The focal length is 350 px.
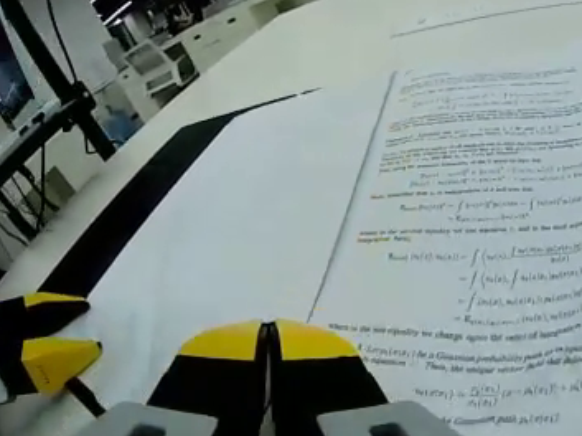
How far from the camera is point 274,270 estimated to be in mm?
158

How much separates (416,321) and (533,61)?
19.6cm

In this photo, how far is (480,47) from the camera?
0.245 meters

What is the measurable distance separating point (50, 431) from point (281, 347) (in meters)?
0.164

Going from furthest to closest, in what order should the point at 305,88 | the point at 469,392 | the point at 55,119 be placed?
the point at 55,119
the point at 305,88
the point at 469,392

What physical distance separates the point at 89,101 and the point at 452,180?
58.9cm

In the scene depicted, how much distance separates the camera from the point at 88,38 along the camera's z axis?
3645 mm

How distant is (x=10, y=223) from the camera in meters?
1.277

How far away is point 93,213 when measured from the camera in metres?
0.352

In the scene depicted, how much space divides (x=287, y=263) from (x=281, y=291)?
1.6 centimetres

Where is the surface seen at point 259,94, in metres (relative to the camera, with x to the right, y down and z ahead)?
(-0.036, -0.145, 0.393)

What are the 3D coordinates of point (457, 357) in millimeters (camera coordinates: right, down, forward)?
(51, 43, 91)

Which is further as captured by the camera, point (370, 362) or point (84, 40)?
point (84, 40)

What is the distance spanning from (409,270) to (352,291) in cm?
2.3

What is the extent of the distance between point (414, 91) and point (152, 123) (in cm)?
47.3

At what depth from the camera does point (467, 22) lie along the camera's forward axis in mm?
297

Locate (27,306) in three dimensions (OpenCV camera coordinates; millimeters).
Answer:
(-172, 66, 179)

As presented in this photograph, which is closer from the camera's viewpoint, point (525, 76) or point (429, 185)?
point (429, 185)

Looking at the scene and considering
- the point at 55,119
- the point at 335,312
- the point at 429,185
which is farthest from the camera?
the point at 55,119

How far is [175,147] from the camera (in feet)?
1.251

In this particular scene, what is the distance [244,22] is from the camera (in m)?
2.232

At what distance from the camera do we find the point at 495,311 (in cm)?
9.5

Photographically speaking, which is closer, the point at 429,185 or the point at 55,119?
the point at 429,185
